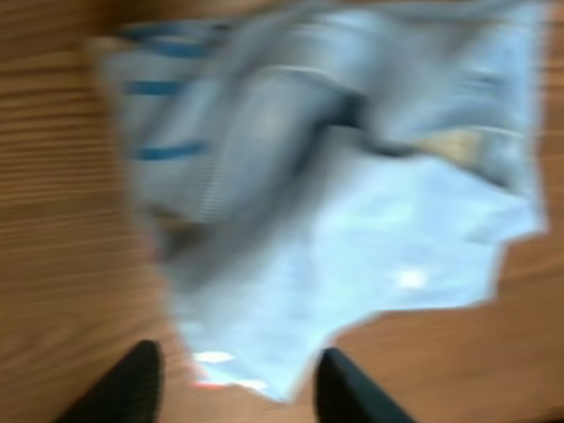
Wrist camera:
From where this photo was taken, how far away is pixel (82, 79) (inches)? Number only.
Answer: 7.6
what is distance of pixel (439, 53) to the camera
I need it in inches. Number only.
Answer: 7.4
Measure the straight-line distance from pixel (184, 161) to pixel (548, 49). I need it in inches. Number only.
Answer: 7.6
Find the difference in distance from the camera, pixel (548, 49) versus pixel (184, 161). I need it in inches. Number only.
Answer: 2.4
